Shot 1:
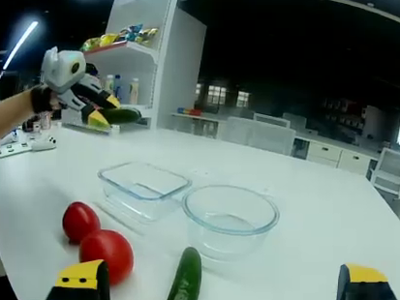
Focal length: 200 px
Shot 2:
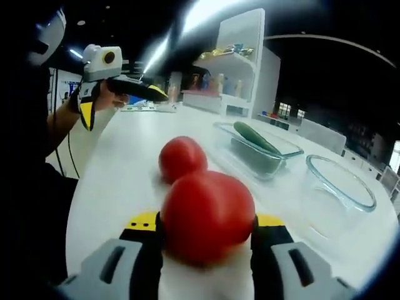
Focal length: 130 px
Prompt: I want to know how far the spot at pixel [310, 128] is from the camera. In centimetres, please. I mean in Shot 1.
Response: approximately 331cm

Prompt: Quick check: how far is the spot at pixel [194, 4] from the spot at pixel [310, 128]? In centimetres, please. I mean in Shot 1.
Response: approximately 309cm

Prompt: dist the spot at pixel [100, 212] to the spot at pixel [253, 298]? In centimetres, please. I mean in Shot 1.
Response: approximately 33cm

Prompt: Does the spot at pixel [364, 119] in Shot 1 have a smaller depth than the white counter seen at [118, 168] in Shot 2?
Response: nope

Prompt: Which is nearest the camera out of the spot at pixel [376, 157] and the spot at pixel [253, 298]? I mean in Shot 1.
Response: the spot at pixel [253, 298]

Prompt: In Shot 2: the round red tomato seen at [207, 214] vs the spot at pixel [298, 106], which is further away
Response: the spot at pixel [298, 106]

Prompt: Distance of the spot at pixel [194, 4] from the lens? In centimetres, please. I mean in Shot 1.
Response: approximately 297cm

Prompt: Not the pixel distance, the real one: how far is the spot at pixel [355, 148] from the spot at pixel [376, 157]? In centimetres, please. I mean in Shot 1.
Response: approximately 54cm

